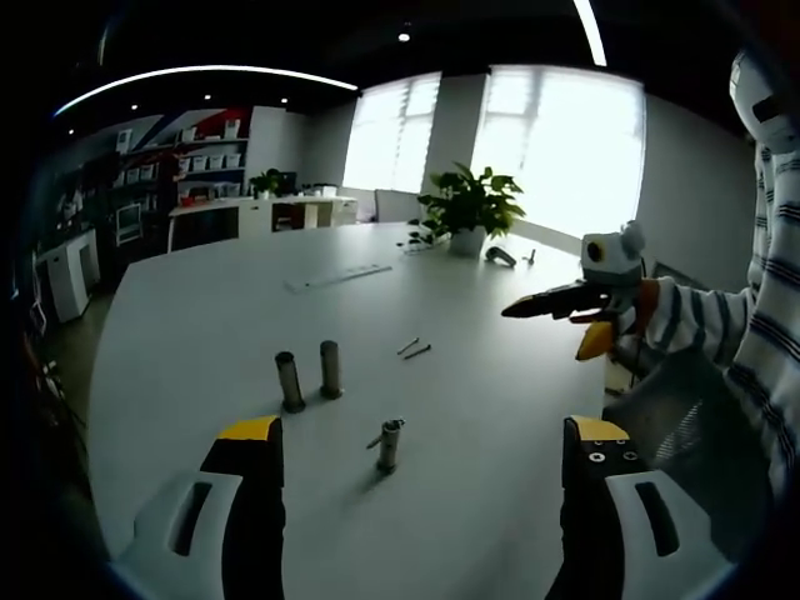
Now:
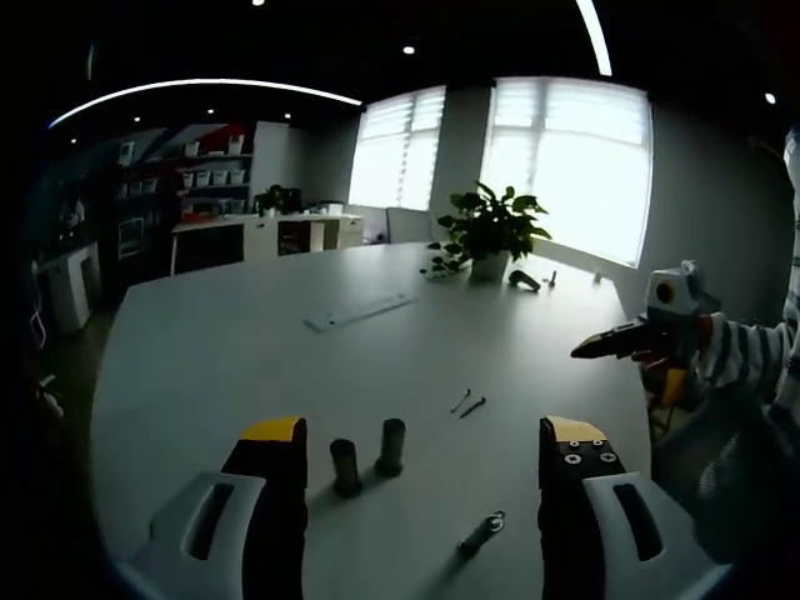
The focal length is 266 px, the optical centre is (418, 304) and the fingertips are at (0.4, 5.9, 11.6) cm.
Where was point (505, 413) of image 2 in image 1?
[449, 359]
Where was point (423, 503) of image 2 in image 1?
[354, 422]
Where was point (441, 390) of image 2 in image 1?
[393, 338]
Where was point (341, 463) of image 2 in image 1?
[283, 370]
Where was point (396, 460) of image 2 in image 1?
[335, 384]
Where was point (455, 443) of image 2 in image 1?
[396, 378]
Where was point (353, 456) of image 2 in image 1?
[292, 367]
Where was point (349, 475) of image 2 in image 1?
[291, 387]
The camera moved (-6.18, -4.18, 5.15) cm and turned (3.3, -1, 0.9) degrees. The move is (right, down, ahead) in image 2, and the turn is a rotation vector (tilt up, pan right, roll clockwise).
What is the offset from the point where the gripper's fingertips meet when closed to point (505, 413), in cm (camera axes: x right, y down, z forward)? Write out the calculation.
Same point in image 1: (449, 359)
Lens distortion: too large to triangulate
Estimated depth ≈ 31.4 cm
Right of the camera ≈ 11.4 cm
Down from the camera ≈ 14.2 cm
From the fingertips = (right, down, depth) − fingertips = (11.4, 14.2, 31.4) − (0.4, 5.9, 11.6) = (11.0, 8.3, 19.8) cm
Is that point where the fingertips would close? no
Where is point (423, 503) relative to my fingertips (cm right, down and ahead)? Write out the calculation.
Same point in image 1: (354, 422)
Lens distortion: too large to triangulate
Estimated depth ≈ 18.8 cm
Right of the camera ≈ 0.4 cm
Down from the camera ≈ 17.6 cm
From the fingertips = (right, down, depth) − fingertips = (0.4, 17.6, 18.8) − (0.4, 5.9, 11.6) = (0.0, 11.7, 7.2) cm
Is that point where the fingertips would close? no
